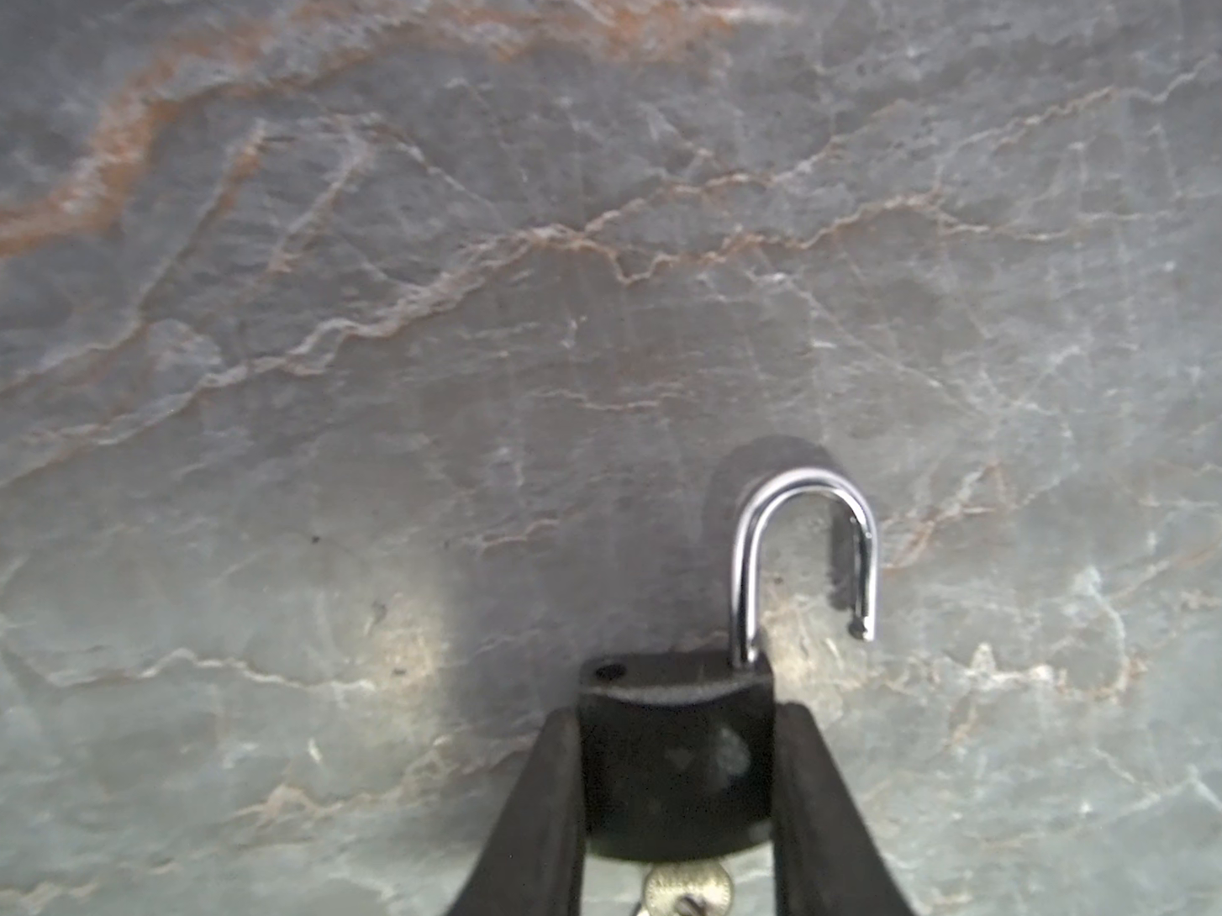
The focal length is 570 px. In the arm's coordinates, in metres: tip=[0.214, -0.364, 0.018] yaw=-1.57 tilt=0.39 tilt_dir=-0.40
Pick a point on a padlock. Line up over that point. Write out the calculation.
Padlock: at (672, 764)
Where the gripper would land: (660, 749)
Error right in the picture ≈ 0.000 m
Error up in the picture ≈ 0.003 m
Picture right, in the arm's axes = (cos(yaw), sin(yaw)) = (cos(-1.57), sin(-1.57)) = (0.001, -1.000)
Picture up, in the arm's axes = (-sin(yaw), cos(yaw)) = (1.000, 0.001)
Move = error right * picture right + error up * picture up = 0.000 * (0.001, -1.000) + 0.003 * (1.000, 0.001) = (0.003, 0.000) m
Goal = tip + move = (0.214, -0.364) + (0.003, 0.000) = (0.217, -0.364) m
Length of the move = sqrt(0.003^2 + 0.000^2) = 0.003 m
Lined up before the move (within 0.02 m)? 0.003 < 0.02, so yes
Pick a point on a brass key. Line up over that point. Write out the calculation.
Brass key: at (687, 894)
Where the gripper would land: (660, 749)
Error right in the picture ≈ 0.004 m
Error up in the picture ≈ -0.027 m
Picture right, in the arm's axes = (cos(yaw), sin(yaw)) = (cos(-1.57), sin(-1.57)) = (0.001, -1.000)
Picture up, in the arm's axes = (-sin(yaw), cos(yaw)) = (1.000, 0.001)
Move = error right * picture right + error up * picture up = 0.004 * (0.001, -1.000) + (-0.027) * (1.000, 0.001) = (-0.027, -0.004) m
Goal = tip + move = (0.214, -0.364) + (-0.027, -0.004) = (0.187, -0.368) m
Length of the move = sqrt((-0.027)^2 + (-0.004)^2) = 0.027 m
Lined up before the move (within 0.02 m)? 0.027 >= 0.02, so no
